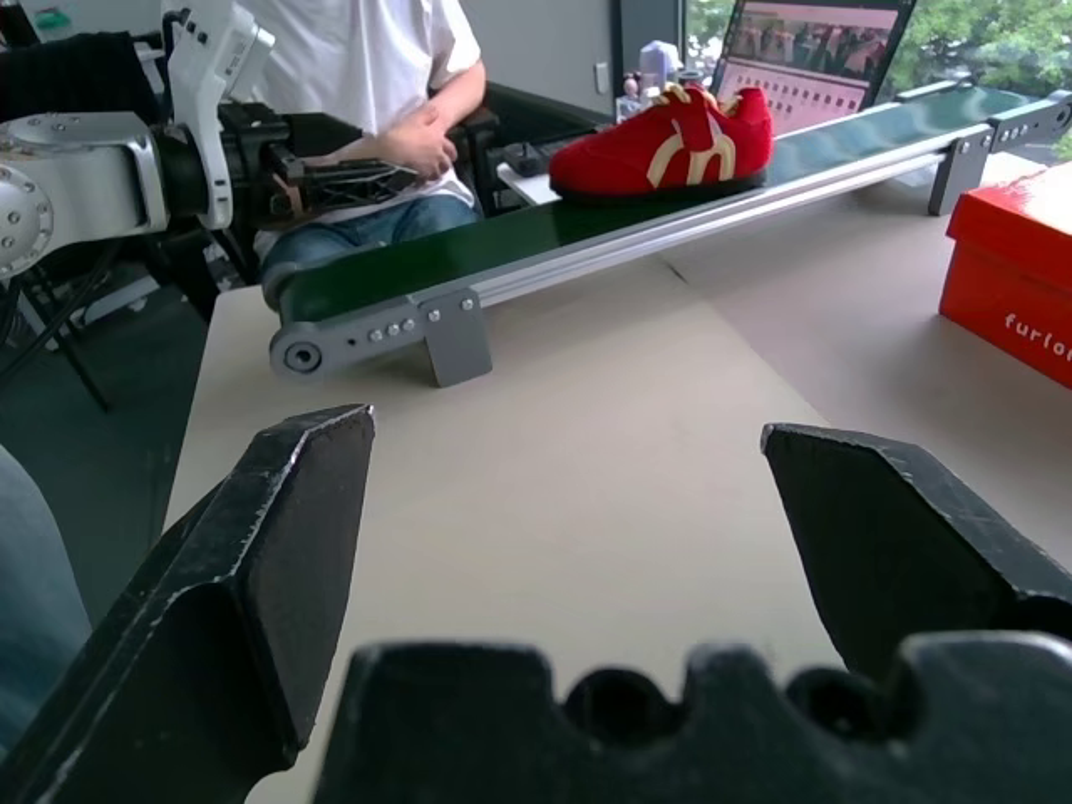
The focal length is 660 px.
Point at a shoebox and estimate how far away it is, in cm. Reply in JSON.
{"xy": [1007, 293], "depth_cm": 32.2}
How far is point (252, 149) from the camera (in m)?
0.374
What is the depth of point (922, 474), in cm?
7.1
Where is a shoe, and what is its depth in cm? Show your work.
Location: (694, 146)
Opposite edges: (565, 148), (771, 138)
Span in the image = sqrt((771 - 565)^2 + (148 - 138)^2) = 206 px
Real span: about 11.8 cm
Depth = focal length * real span / span in the image = 660 * 11.8 / 206 = 37.8 cm
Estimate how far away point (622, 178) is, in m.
0.381
